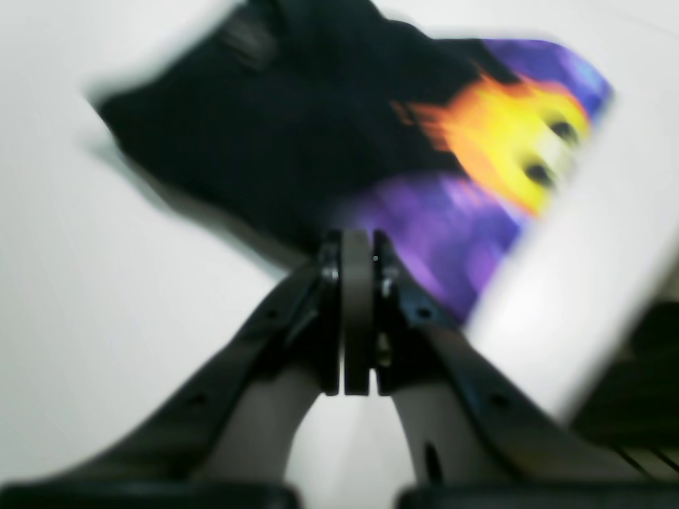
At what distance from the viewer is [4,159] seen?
23.5cm

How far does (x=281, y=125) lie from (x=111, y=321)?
0.467 feet

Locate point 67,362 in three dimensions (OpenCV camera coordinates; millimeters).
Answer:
(-127, 51, 182)

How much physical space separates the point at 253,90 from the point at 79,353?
0.179 metres

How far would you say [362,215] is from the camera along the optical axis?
0.672 feet

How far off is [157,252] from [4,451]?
0.345ft

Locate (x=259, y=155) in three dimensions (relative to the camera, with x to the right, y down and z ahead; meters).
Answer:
(-0.047, -0.058, 0.227)

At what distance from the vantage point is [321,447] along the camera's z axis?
0.525 ft

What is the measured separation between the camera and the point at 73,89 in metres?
0.256

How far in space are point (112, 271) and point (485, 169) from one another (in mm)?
207

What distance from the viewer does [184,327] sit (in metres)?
0.186

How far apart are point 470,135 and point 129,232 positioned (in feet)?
0.653

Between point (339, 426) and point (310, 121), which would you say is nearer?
point (339, 426)

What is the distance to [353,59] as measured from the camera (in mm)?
260

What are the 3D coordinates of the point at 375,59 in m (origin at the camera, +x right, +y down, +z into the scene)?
(0.025, -0.131, 0.258)

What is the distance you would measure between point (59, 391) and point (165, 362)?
49 mm

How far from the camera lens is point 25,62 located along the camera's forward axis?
26.5 centimetres

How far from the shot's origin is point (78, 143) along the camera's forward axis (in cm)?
23.7

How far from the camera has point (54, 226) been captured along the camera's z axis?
0.213 meters

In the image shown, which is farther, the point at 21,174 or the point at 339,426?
the point at 21,174
